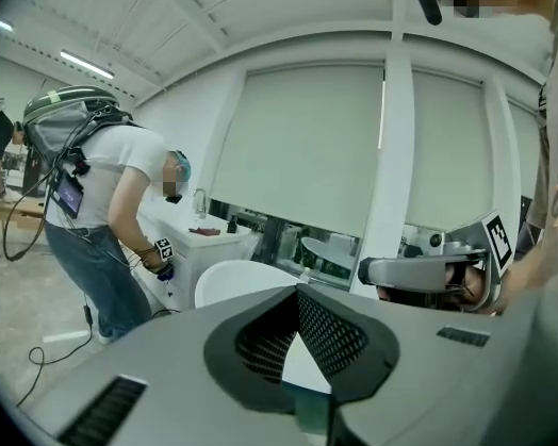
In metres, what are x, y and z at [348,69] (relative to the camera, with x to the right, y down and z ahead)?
(0.625, -1.448, 1.029)

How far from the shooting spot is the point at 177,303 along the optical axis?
944mm

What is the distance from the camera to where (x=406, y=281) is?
10.9cm

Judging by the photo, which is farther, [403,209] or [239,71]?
[239,71]

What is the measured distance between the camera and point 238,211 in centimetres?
188.6

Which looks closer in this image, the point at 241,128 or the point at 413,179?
the point at 413,179

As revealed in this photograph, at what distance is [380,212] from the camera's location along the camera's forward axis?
879mm

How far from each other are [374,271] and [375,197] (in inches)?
37.58

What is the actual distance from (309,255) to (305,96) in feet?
5.399

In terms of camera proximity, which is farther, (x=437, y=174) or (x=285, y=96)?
(x=285, y=96)

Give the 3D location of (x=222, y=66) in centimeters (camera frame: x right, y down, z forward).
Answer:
(-85.0, -207.2, 155.7)

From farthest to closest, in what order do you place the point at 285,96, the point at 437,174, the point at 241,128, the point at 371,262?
the point at 241,128
the point at 285,96
the point at 437,174
the point at 371,262

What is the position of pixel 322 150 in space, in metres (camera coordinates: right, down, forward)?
(0.337, -0.576, 1.162)

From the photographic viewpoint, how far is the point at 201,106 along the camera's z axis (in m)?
1.628

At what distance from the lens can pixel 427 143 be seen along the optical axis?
31.82 inches

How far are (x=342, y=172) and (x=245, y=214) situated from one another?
1150 millimetres

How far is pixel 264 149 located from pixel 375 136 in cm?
96.4

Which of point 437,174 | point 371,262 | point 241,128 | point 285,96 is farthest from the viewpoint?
point 241,128

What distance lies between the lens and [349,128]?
1.060 metres

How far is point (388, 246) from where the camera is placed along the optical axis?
0.859 metres

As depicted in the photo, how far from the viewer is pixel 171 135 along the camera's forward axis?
1883mm

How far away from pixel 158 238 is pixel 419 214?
1825mm

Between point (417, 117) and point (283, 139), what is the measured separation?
3.805 feet
